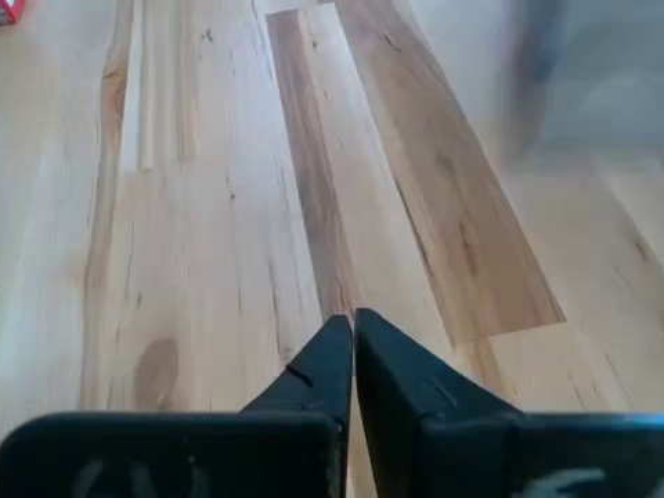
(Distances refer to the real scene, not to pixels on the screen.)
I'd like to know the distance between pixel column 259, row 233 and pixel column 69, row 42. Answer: Roughly 21.1 cm
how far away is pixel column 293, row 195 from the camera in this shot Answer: Roughly 20.5 cm
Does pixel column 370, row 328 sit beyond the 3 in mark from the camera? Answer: Yes
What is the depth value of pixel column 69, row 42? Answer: Roughly 28.4 cm
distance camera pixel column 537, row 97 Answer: Roughly 22.6 cm
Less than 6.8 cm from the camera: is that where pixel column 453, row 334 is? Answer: No
